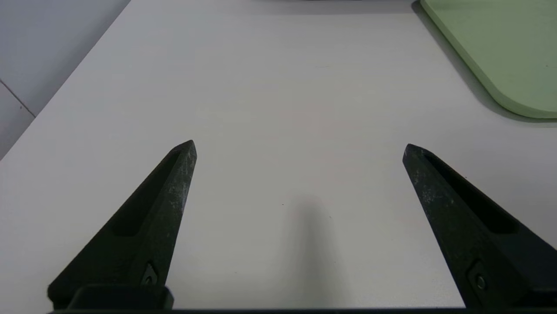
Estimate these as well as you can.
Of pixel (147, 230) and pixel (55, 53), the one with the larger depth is pixel (55, 53).
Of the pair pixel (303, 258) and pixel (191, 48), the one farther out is pixel (191, 48).
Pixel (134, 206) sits 82 millimeters from the camera.
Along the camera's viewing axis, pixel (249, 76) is 292 millimeters out.
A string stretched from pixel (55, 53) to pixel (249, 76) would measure 212 millimeters.
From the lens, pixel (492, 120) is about 245 millimeters away.
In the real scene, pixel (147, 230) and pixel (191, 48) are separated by 305 millimeters, point to point.
